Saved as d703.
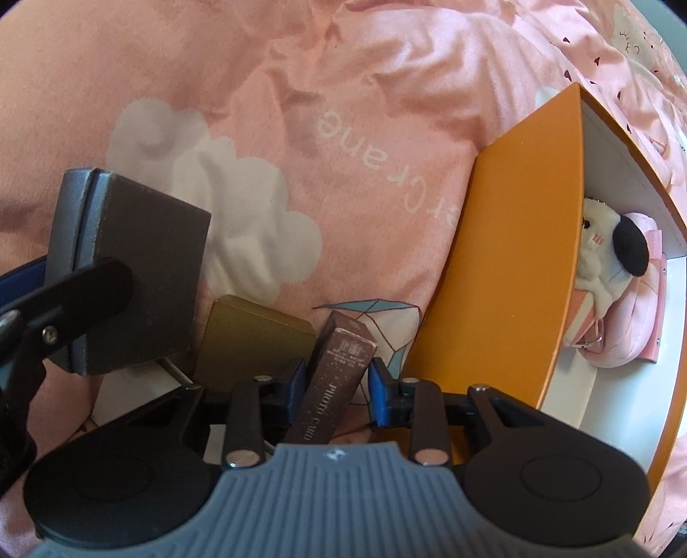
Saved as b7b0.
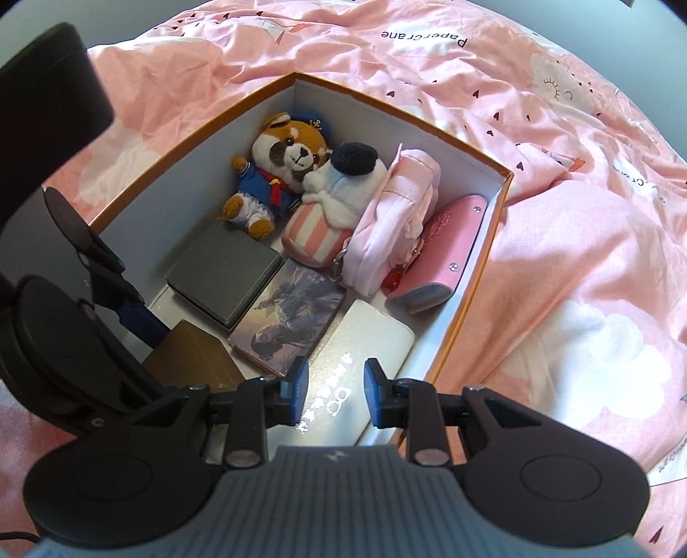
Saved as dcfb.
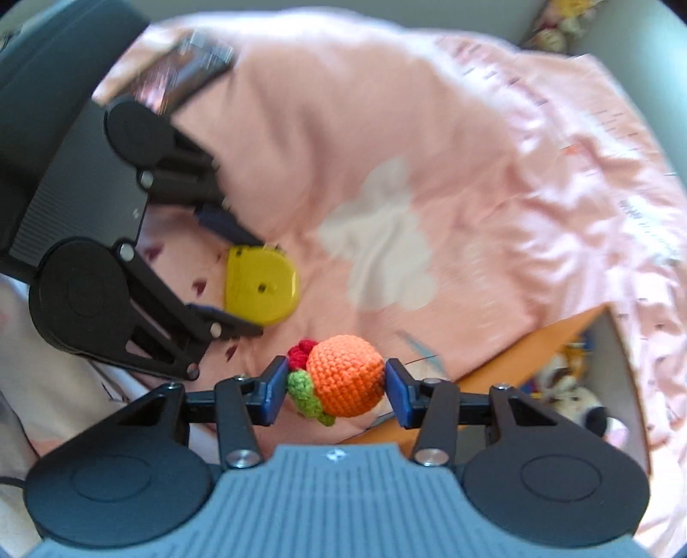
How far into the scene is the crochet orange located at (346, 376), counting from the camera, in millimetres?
About 129 millimeters.
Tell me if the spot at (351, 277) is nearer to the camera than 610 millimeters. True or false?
True.
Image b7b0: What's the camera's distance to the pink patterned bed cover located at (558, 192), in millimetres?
About 302 millimeters.
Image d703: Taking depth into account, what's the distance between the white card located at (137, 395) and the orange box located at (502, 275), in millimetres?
About 185 millimeters.
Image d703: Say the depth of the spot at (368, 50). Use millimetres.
About 175 millimeters.
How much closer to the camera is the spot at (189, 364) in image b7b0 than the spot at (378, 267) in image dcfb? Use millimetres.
117 millimeters.
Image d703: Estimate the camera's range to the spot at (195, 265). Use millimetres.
About 142 millimeters.
